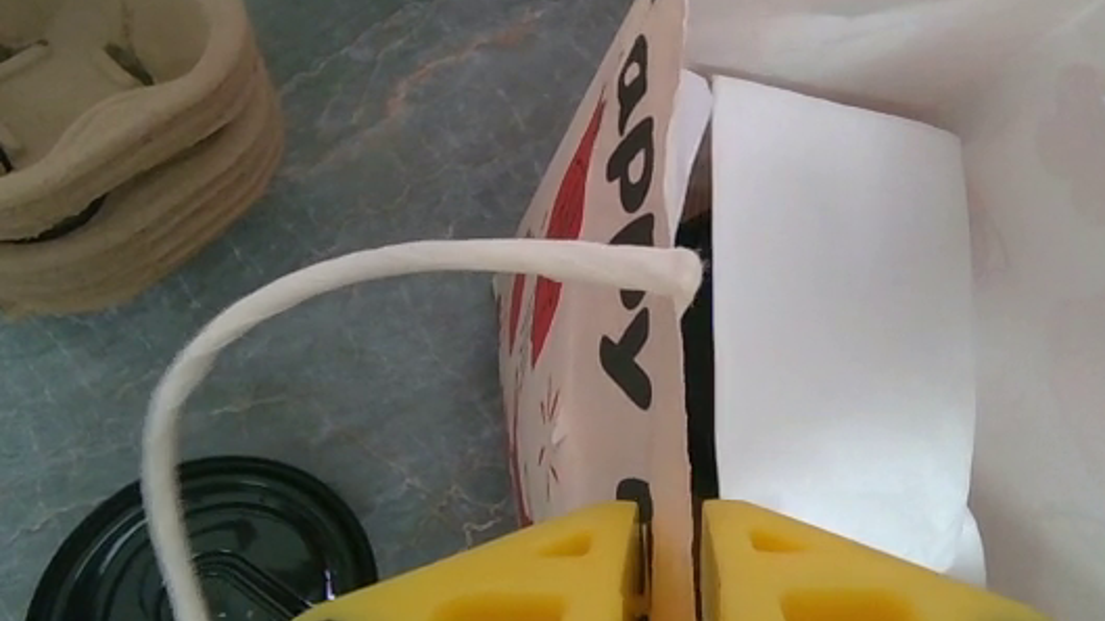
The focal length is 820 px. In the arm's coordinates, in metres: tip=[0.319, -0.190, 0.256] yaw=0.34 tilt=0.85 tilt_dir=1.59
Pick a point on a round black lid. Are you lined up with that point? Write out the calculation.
Round black lid: pixel (280, 546)
Spot straight below the gripper: (668, 538)
Error right in the picture ≈ -0.060 m
Error up in the picture ≈ -0.003 m
Picture right, in the arm's axes = (cos(yaw), sin(yaw)) = (cos(0.34), sin(0.34)) = (0.943, 0.333)
Picture up, in the arm's axes = (-sin(yaw), cos(yaw)) = (-0.333, 0.943)
Move = error right × picture right + error up × picture up = -0.060 × (0.943, 0.333) + (-0.003) × (-0.333, 0.943) = (-0.056, -0.023) m
Goal = tip + move = (0.319, -0.190) + (-0.056, -0.023) = (0.263, -0.213) m
Length of the move = √((-0.056)² + (-0.023)²) = 0.061 m
Lined up (within 0.02 m)? 0.061 ≥ 0.02, so no
